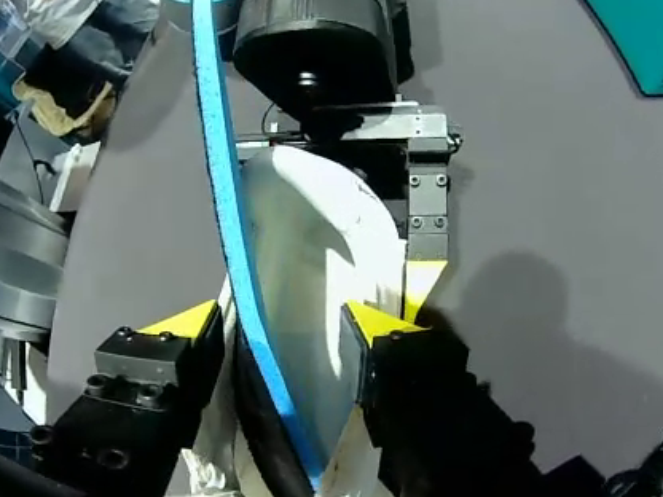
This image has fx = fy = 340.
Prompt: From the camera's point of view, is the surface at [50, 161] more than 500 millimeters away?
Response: Yep.

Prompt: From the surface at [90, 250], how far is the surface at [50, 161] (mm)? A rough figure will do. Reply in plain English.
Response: Looks like 858 millimeters.

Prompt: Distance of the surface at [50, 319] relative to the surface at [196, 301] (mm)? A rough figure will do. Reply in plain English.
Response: Roughly 591 millimeters in a straight line.

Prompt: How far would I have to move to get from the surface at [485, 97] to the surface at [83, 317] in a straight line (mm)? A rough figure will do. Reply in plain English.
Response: Approximately 435 millimeters.

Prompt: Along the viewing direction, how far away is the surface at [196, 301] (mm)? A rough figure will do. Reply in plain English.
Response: Depth: 253 millimeters.

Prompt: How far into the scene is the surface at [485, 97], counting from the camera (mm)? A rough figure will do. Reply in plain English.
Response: Its depth is about 224 millimeters.

